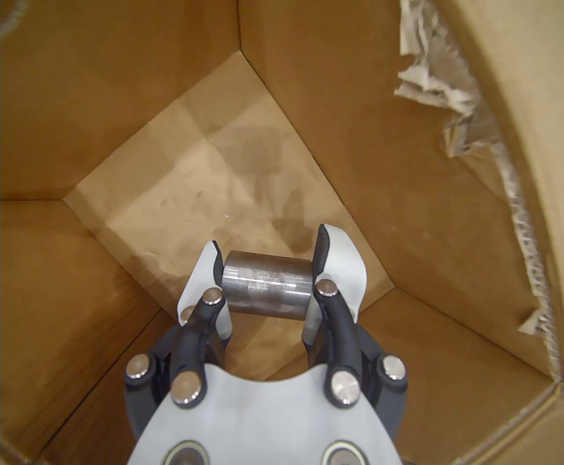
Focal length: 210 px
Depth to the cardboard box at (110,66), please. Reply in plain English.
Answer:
Relative to the camera, the cardboard box at (110,66) sits at a depth of 105mm.
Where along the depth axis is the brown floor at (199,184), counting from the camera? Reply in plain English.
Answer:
From the viewpoint of this photo, the brown floor at (199,184) is 203mm away.
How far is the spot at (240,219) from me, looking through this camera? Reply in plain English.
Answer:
Measured from the camera, the spot at (240,219) is 212mm away.
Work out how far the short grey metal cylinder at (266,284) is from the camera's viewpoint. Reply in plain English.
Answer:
Measured from the camera, the short grey metal cylinder at (266,284) is 109mm away.
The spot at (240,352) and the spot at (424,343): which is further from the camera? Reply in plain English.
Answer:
Seen from the camera, of the spot at (240,352) and the spot at (424,343) the further one is the spot at (240,352).
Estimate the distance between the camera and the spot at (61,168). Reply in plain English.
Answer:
From the viewpoint of this photo, the spot at (61,168) is 152mm away.
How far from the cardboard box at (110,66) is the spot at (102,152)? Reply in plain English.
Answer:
Going straight from the spot at (102,152) to the cardboard box at (110,66) covers 95mm.
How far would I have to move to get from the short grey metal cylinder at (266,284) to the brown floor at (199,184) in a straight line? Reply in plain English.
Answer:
The direct distance between the short grey metal cylinder at (266,284) and the brown floor at (199,184) works out to 137mm.
